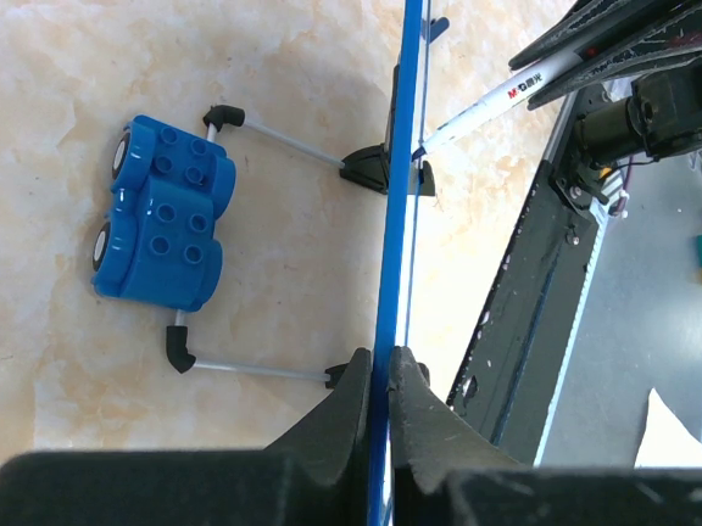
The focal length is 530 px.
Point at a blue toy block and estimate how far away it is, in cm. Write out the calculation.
Position in the image: (156, 248)
Endpoints: (112, 203), (215, 223)
Size in pixels = √((215 − 112)² + (223 − 203)²) = 105 px
True size ≈ 4.8 cm
Distance from the camera = focal length × true size / size in pixels = 530 × 4.8 / 105 = 24.2 cm
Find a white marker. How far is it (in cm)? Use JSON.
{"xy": [536, 73], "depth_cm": 20.5}
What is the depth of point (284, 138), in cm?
34.2
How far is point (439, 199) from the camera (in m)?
0.438
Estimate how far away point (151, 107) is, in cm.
29.0
